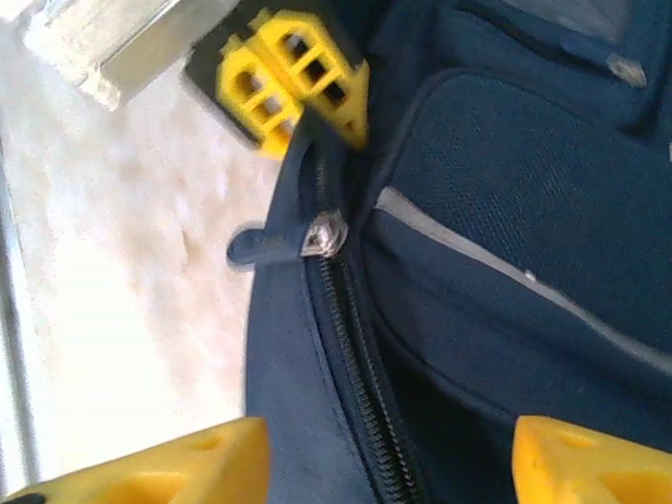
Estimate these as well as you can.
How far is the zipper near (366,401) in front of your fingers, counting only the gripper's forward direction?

32 millimetres

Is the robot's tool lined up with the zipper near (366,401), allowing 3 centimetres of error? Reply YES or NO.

YES

